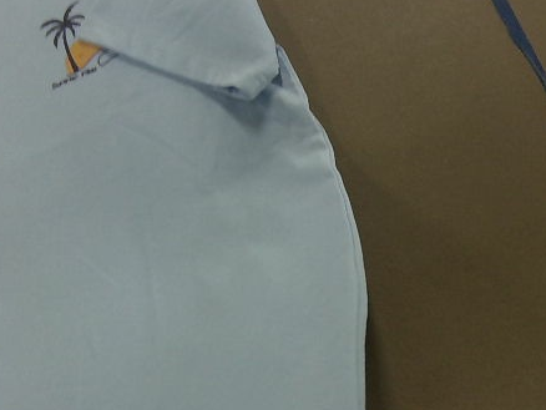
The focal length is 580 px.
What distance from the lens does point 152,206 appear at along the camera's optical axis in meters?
0.409

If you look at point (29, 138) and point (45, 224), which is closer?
point (45, 224)

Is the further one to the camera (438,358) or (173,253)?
(173,253)

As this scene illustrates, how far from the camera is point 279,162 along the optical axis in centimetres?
39.9

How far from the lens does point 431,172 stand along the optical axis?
38.4 centimetres

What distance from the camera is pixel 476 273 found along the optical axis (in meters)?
0.361

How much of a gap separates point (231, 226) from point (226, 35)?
146 mm

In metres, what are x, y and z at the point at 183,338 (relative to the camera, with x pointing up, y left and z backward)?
(-0.085, 0.056, -0.373)

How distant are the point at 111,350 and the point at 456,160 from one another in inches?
10.26

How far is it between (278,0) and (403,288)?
0.240 meters

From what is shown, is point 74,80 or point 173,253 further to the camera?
point 74,80

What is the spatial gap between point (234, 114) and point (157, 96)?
0.062 metres

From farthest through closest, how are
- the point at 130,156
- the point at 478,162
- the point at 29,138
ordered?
the point at 29,138
the point at 130,156
the point at 478,162

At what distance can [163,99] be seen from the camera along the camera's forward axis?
43.4 centimetres

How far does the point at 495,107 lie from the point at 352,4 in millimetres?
134

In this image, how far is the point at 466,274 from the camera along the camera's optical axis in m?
0.362

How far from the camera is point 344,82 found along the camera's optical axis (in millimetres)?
416

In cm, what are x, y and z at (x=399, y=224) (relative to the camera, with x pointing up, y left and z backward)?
(-1.3, -8.5, -38.1)

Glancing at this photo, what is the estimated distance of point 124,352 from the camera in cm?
38.2

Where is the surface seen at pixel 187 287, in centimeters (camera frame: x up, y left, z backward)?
(-5.4, 5.5, -38.3)

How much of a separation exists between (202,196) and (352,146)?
0.361 ft

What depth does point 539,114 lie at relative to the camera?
0.373m

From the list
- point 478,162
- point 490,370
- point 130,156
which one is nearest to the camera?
point 490,370
